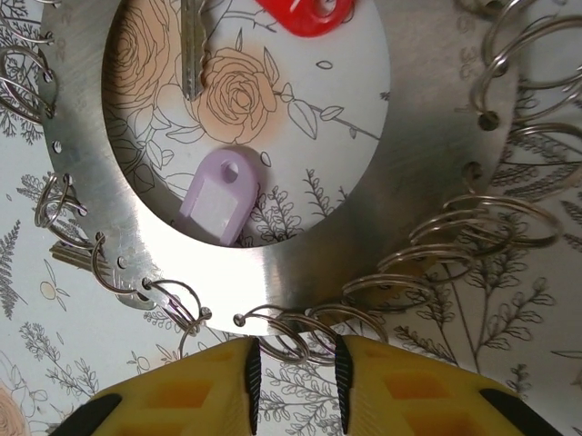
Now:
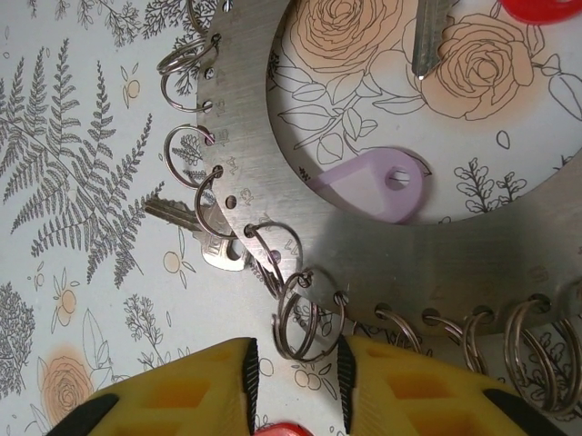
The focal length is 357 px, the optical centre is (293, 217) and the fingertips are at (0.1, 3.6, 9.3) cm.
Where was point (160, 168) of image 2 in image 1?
[11, 207]
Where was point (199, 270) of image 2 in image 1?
[72, 294]
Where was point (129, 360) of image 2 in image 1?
[39, 377]
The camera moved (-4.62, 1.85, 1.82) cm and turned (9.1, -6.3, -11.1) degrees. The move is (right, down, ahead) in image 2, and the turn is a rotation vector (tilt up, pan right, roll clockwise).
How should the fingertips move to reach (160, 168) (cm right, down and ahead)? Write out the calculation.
In image 1: (11, 207)
Lens distortion: small
Without the rotation = (11, 207) rotated by (-9.1, 6.3, 11.1) degrees = (72, 216)
Shift in x = 72 - 160 = -88 px
Pixels from centre = 72 - 293 = -221 px
Depth = (focal length · move right - pixels from centre · move ahead) / shift = (357 · (-4.62) - (-221) · 1.82) / (-88) = (-1649.34 - (-402.22)) / (-88) = -1247.12 / (-88) = 14.2 cm
Right of the camera = (x - centre x) · depth / focal length = (160 - 293) · 14.2 / 357 = -5.3 cm
Down from the camera = (y - centre y) · depth / focal length = (168 - 217) · 14.2 / 357 = -1.9 cm
Offset = (right, down, depth) - fingertips = (-5.3, -1.9, 14.2) - (0.1, 3.6, 9.3) = (-5.4, -5.5, 4.9) cm
Between the fingers? no
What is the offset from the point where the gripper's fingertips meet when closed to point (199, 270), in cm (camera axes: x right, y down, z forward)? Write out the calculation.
In image 1: (72, 294)
Lens distortion: small
Without the rotation = (72, 294) rotated by (-9.1, 6.3, 11.1) degrees = (100, 309)
Shift in x = 100 - 199 = -99 px
Pixels from centre = 100 - 293 = -193 px
Depth = (focal length · move right - pixels from centre · move ahead) / shift = (357 · (-4.62) - (-193) · 1.82) / (-99) = (-1649.34 - (-351.26)) / (-99) = -1298.08 / (-99) = 13.1 cm
Right of the camera = (x - centre x) · depth / focal length = (199 - 293) · 13.1 / 357 = -3.4 cm
Down from the camera = (y - centre y) · depth / focal length = (270 - 217) · 13.1 / 357 = 1.9 cm
Offset = (right, down, depth) - fingertips = (-3.4, 1.9, 13.1) - (0.1, 3.6, 9.3) = (-3.5, -1.7, 3.8) cm
Between the fingers? no
